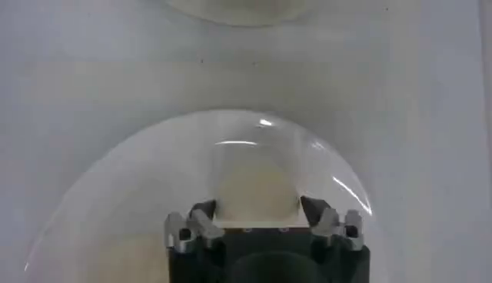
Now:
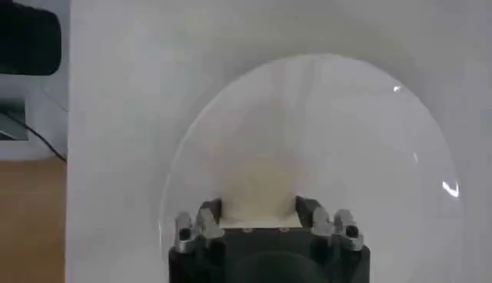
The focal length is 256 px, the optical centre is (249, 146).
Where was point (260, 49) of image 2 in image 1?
[157, 100]
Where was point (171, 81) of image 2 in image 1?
[48, 146]
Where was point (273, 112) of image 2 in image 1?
[167, 175]
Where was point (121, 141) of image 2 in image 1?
out of view
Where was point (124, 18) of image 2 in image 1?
out of view
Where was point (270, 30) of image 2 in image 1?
[169, 77]
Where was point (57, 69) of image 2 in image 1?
out of view
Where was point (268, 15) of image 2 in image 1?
[165, 60]
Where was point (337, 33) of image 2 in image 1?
[249, 73]
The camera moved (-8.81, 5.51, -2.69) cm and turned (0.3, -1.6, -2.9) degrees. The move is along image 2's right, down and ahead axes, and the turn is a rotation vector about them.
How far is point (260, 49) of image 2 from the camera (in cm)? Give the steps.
Same point in image 1: (157, 100)
Lens distortion: small
With the camera's turn undone = (157, 100) rotated by (-0.3, 1.6, 2.9) degrees = (167, 97)
Parallax in x = 167 − 260 = -93 px
Pixels from centre = 167 − 249 = -82 px
Depth = (focal length × move right − pixels from centre × move ahead) / parallax = (256 × (-8.81) − (-82) × (-2.69)) / (-93) = (-2255.36 − 220.58) / (-93) = -2475.94 / (-93) = 26.6 cm
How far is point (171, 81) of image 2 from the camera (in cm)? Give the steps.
Same point in image 1: (48, 146)
Lens distortion: small
With the camera's turn undone = (48, 146) rotated by (-0.3, 1.6, 2.9) degrees = (60, 138)
Parallax in x = 60 − 171 = -111 px
Pixels from centre = 60 − 249 = -189 px
Depth = (focal length × move right − pixels from centre × move ahead) / parallax = (256 × (-8.81) − (-189) × (-2.69)) / (-111) = (-2255.36 − 508.41) / (-111) = -2763.77 / (-111) = 24.9 cm
